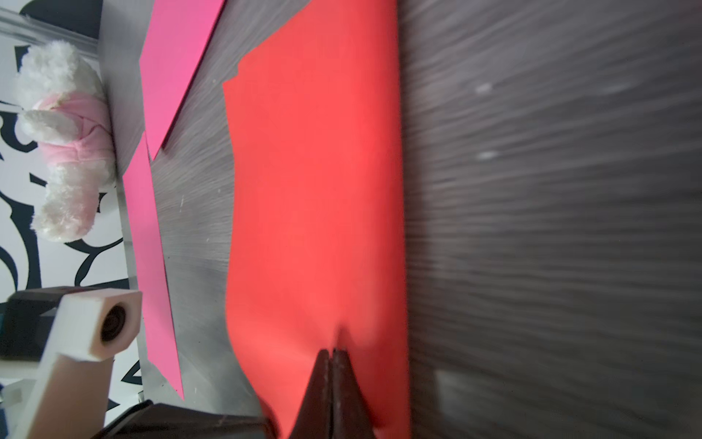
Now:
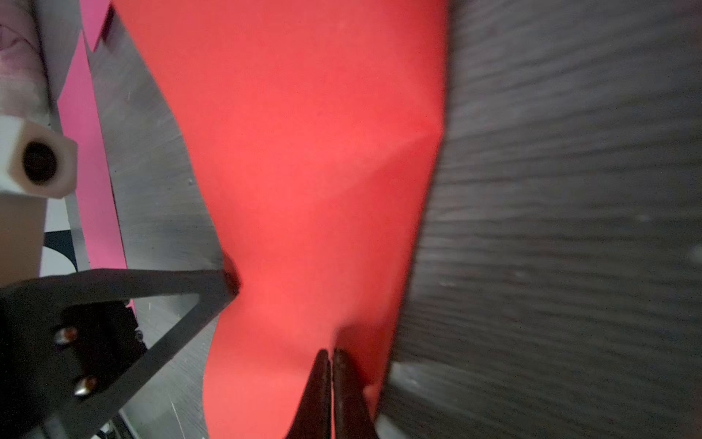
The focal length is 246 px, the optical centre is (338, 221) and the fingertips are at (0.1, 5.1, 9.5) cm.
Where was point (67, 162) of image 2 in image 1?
[133, 314]
